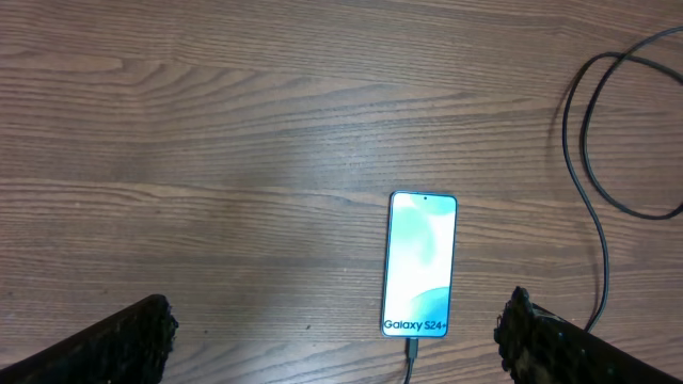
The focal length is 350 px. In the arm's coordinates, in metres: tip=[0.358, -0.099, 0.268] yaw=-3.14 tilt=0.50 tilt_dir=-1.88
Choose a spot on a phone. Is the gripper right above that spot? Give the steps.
Phone: pixel (423, 212)
Spot straight below the gripper: (298, 229)
Error right in the picture ≈ 0.134 m
Error up in the picture ≈ 0.019 m
Picture right, in the arm's axes = (cos(yaw), sin(yaw)) = (cos(-3.14), sin(-3.14)) = (-1.000, -0.002)
Picture up, in the arm's axes = (-sin(yaw), cos(yaw)) = (0.002, -1.000)
Move = error right × picture right + error up × picture up = 0.134 × (-1.000, -0.002) + 0.019 × (0.002, -1.000) = (-0.134, -0.019) m
Target = tip + move = (0.358, -0.099) + (-0.134, -0.019) = (0.224, -0.118) m
Length of the move = √((-0.134)² + (-0.019)²) = 0.135 m
Lined up (within 0.02 m)? 0.135 ≥ 0.02, so no
